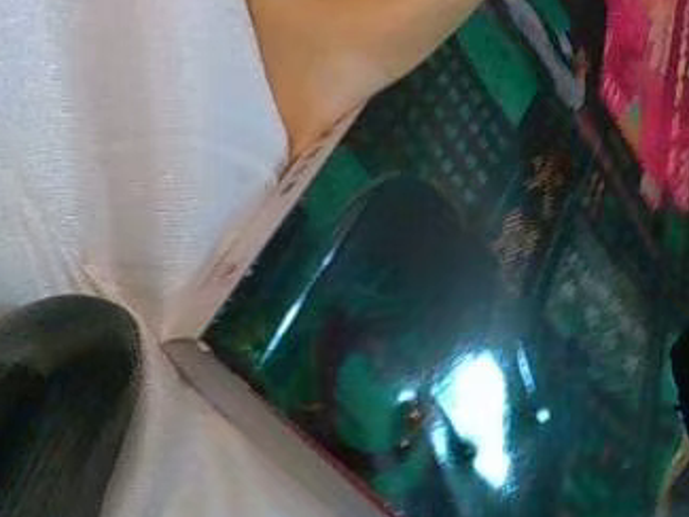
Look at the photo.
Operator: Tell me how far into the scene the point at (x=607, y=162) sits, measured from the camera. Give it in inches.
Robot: Approximately 5.9in.
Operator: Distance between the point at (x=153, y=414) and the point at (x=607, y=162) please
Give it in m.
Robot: I'd say 0.090m.
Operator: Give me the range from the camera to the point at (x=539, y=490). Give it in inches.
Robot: Close to 4.9in.
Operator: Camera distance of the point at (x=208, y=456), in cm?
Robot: Estimated at 10.5cm.
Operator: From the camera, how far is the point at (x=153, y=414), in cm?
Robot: Close to 10.3cm.
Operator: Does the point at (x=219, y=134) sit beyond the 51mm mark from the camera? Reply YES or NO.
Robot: YES.
